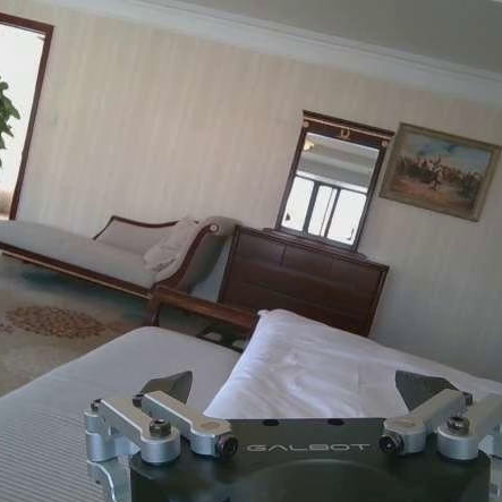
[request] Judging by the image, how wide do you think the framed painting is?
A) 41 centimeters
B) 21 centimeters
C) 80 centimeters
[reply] C) 80 centimeters
